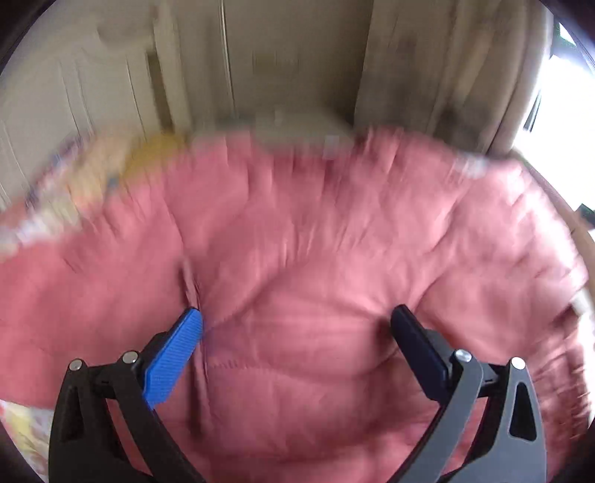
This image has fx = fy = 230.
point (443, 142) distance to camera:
48.8 cm
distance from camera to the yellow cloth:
60.4 cm
